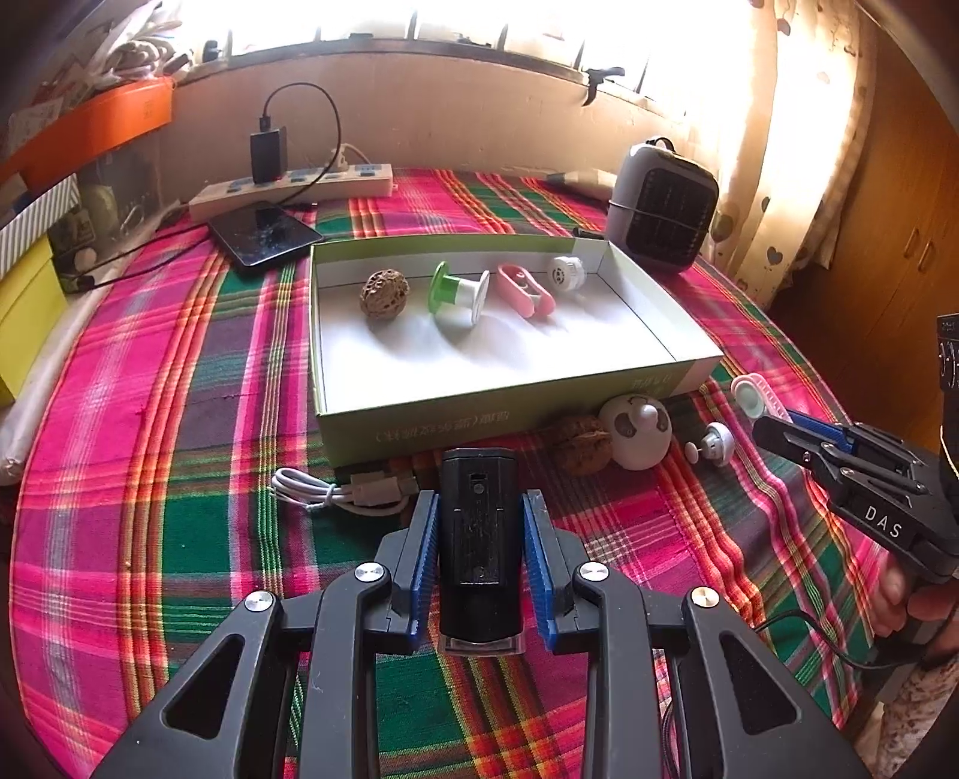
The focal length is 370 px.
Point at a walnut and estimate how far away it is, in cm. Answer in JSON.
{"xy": [384, 291], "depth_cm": 19.8}
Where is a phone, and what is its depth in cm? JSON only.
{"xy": [263, 236], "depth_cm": 25.9}
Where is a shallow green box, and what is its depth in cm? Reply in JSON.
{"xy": [420, 420], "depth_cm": 14.4}
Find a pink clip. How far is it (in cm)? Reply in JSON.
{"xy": [524, 289], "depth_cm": 24.5}
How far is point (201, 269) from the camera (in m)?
0.232
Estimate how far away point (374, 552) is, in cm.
13.2
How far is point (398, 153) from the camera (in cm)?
46.4
